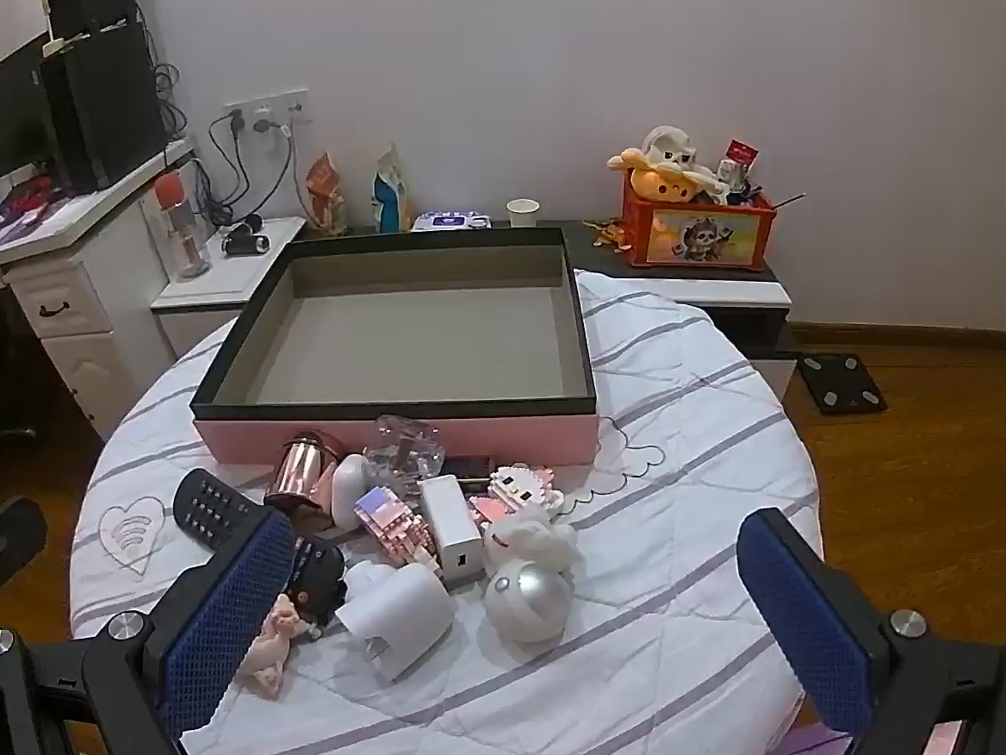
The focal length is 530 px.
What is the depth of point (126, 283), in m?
0.964
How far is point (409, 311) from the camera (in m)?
0.489
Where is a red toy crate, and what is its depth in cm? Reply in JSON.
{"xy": [662, 232], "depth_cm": 109.6}
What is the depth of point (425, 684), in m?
0.239
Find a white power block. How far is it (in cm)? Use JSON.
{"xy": [443, 501], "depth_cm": 29.5}
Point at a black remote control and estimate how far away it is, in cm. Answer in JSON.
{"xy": [208, 508], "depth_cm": 30.4}
